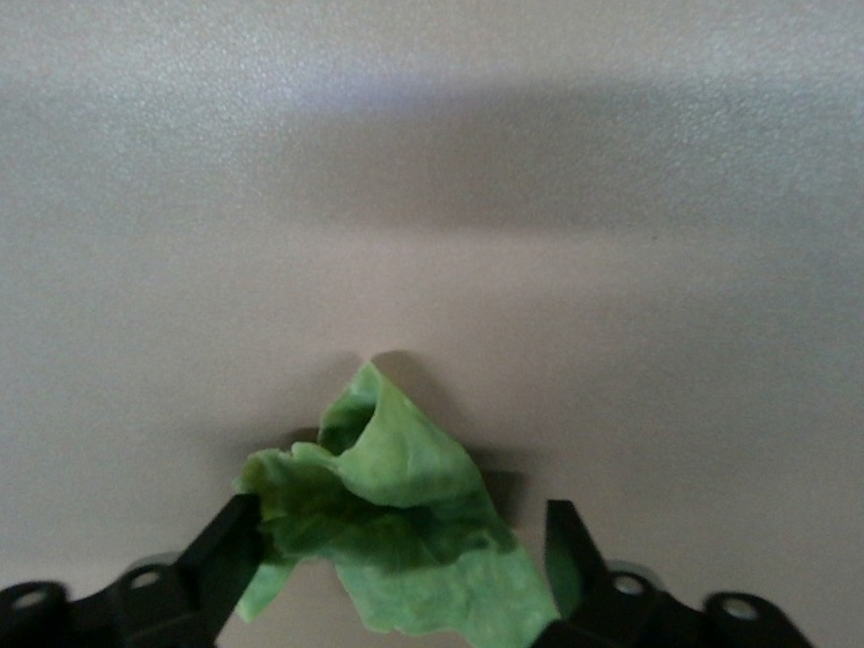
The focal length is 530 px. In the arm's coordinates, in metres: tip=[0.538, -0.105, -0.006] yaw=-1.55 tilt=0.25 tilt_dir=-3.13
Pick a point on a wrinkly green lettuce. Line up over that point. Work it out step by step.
Wrinkly green lettuce: pixel (385, 498)
Spot straight below the gripper: (403, 527)
Gap right in the picture ≈ -0.001 m
Gap up in the picture ≈ 0.033 m
Picture right, in the arm's axes = (cos(yaw), sin(yaw)) = (cos(-1.55), sin(-1.55)) = (0.021, -1.000)
Picture up, in the arm's axes = (-sin(yaw), cos(yaw)) = (1.000, 0.021)
Move = gap right × picture right + gap up × picture up = -0.001 × (0.021, -1.000) + 0.033 × (1.000, 0.021) = (0.033, 0.002) m
New position = tip + move = (0.538, -0.105) + (0.033, 0.002) = (0.571, -0.103) m
Distance to move = √(0.033² + 0.002²) = 0.033 m
Already lined up (within 0.02 m)? 0.033 ≥ 0.02, so no
